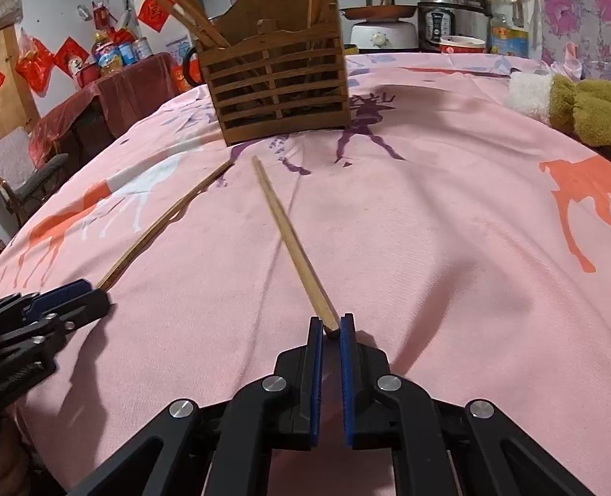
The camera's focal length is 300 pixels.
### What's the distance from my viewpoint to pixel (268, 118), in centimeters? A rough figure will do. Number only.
29

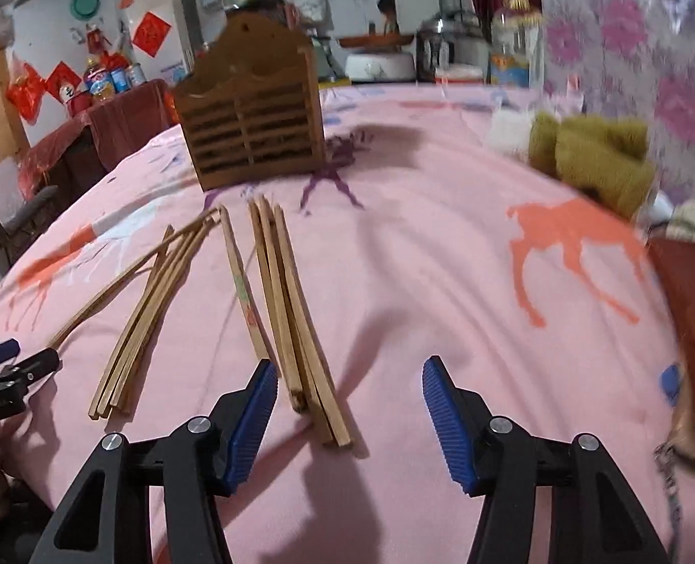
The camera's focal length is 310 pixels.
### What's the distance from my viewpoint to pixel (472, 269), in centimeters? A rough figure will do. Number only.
18

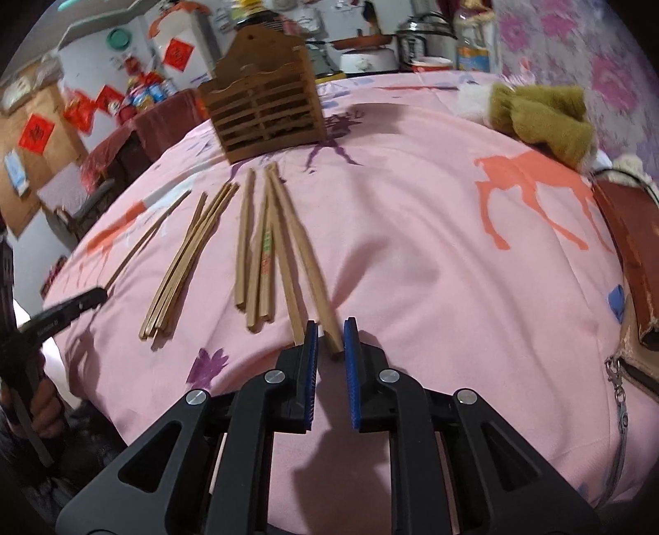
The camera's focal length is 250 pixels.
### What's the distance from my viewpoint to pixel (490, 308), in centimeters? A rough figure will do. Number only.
11

